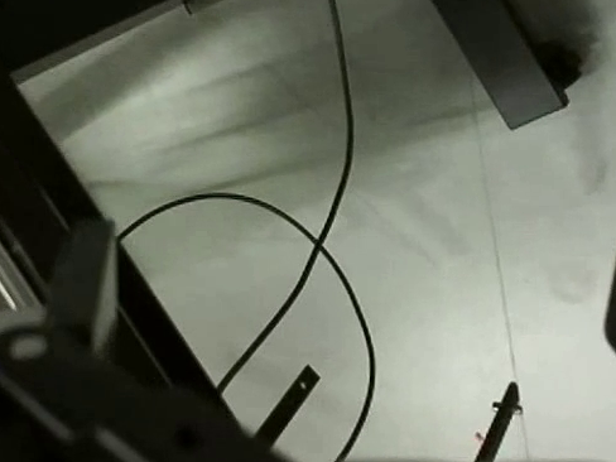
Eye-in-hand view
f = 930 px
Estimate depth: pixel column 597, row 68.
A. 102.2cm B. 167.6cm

A

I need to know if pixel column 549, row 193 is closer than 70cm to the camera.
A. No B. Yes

A

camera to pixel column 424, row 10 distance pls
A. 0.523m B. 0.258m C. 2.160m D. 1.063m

D

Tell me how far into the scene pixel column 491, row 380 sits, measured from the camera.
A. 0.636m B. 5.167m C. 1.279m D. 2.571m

C

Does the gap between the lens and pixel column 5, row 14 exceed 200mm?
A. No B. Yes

B

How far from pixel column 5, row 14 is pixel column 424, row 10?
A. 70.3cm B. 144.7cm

A

